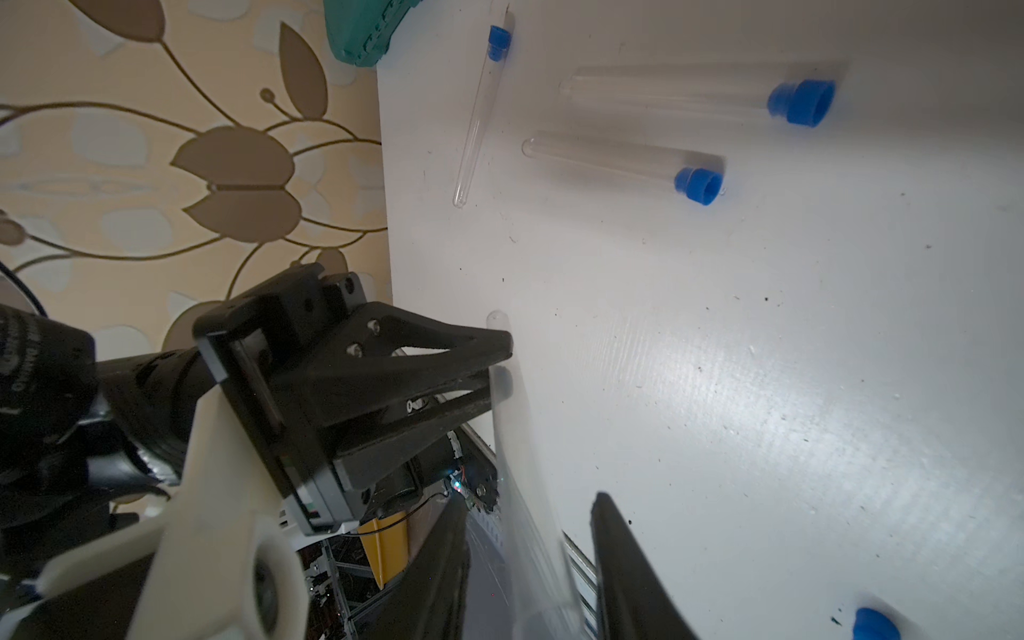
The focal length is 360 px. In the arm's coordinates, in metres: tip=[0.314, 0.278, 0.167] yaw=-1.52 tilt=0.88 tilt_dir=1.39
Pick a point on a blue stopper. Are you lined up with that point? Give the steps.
Blue stopper: at (698, 183)
Going straight down, the gripper lands at: (746, 359)
Error right in the image ≈ -0.034 m
Error up in the image ≈ 0.085 m
Image right, in the arm's axes = (cos(yaw), sin(yaw)) = (cos(-1.52), sin(-1.52)) = (0.051, -0.999)
Image up, in the arm's axes = (-sin(yaw), cos(yaw)) = (0.999, 0.051)
Move = error right × image right + error up × image up = -0.034 × (0.051, -0.999) + 0.085 × (0.999, 0.051) = (0.083, 0.038) m
Goal = tip + move = (0.314, 0.278) + (0.083, 0.038) = (0.397, 0.316) m
Distance to move = √(0.083² + 0.038²) = 0.091 m
Lined up (within 0.02 m)? 0.091 ≥ 0.02, so no
